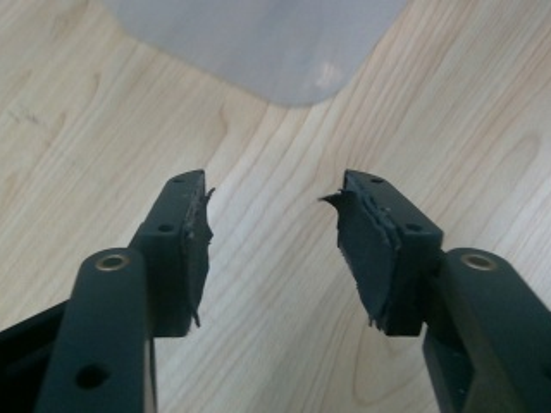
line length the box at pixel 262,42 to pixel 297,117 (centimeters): 5.6
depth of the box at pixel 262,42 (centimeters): 20.8
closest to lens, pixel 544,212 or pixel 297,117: pixel 544,212
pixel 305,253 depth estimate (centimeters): 16.1
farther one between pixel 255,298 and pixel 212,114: pixel 212,114
